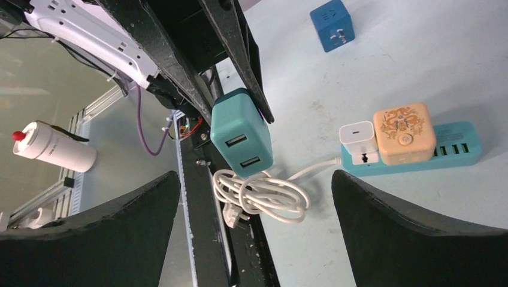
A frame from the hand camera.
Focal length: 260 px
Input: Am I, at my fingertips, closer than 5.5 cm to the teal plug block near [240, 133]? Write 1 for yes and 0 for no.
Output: 1
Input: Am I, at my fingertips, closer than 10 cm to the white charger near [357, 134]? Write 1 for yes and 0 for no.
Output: 0
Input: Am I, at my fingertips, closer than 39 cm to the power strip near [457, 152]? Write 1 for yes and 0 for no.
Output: 1
